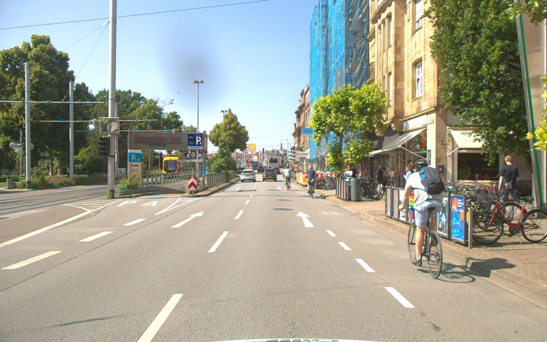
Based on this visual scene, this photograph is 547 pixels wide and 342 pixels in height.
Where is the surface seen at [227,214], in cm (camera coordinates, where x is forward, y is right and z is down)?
(1604, -176, 155)

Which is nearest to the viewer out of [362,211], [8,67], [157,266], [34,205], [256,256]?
[157,266]

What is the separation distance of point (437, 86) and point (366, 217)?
1022 centimetres

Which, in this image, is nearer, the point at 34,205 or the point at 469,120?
the point at 469,120

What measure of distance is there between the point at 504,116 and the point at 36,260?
676 inches

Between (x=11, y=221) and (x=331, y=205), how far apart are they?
12.9m

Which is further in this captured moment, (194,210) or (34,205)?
(34,205)

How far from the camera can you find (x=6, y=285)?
6.57 m

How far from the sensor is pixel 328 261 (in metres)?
8.15

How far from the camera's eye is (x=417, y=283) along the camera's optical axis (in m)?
6.59

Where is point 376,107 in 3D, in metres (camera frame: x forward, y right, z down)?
(24.07, 5.16, -3.01)

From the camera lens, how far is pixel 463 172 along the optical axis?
23.0 meters

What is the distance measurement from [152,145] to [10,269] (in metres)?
25.1

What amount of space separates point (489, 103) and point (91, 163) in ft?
208

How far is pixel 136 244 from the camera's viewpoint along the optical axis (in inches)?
387

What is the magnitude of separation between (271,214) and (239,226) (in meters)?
3.44

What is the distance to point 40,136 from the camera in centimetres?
4776

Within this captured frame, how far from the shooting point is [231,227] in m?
12.4

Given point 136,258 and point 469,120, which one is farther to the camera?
point 469,120

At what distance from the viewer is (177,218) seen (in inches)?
601

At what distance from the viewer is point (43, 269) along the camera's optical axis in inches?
299

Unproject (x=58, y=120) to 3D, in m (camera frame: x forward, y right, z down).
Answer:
(48.46, -23.14, -4.81)

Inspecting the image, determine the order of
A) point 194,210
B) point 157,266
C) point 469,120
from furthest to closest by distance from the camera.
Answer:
point 469,120 → point 194,210 → point 157,266
